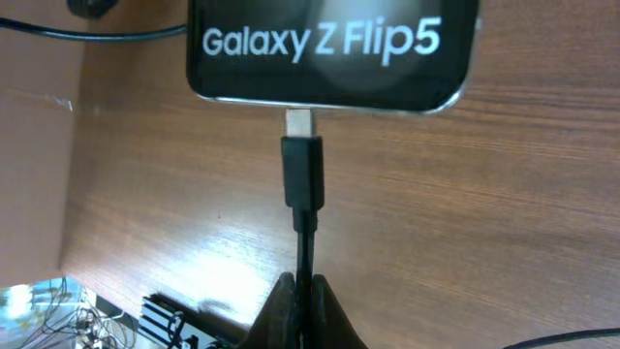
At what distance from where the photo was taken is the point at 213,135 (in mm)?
498

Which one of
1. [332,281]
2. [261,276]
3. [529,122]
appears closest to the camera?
[529,122]

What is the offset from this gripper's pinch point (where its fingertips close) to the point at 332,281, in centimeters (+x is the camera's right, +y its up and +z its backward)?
(3.1, -9.6, -28.7)

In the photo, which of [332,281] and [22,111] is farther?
[22,111]

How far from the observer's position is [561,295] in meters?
0.272

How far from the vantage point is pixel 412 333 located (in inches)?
13.06

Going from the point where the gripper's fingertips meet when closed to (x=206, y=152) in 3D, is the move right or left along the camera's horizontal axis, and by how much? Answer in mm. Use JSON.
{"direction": "left", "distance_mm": 160}

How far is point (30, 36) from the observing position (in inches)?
25.46

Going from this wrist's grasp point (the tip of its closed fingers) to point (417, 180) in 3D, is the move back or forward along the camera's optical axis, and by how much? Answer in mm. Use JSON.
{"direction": "forward", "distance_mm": 244}

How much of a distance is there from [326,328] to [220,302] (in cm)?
46.0

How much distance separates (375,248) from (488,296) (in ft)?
0.385

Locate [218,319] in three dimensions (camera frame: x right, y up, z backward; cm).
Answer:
(-13.3, -21.9, -47.0)

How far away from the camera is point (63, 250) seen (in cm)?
72.0

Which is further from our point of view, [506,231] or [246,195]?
[246,195]

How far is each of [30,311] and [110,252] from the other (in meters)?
2.155

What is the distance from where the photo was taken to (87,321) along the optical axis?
2.177 m

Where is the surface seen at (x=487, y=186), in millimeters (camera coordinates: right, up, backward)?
(176, -13, -305)

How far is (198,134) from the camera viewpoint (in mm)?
515

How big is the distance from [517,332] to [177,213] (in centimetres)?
48.4

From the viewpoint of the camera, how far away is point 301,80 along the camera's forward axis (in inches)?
2.83

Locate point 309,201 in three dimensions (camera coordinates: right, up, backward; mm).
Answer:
(1, -8, -88)

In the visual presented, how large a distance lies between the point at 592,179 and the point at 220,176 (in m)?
0.435

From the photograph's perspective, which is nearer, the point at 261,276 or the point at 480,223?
the point at 480,223

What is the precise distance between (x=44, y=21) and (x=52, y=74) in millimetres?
106

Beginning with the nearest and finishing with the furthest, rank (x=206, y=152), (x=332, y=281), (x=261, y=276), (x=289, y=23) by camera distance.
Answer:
(x=289, y=23)
(x=332, y=281)
(x=261, y=276)
(x=206, y=152)

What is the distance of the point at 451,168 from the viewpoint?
0.322m

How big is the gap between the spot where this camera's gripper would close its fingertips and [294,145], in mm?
44
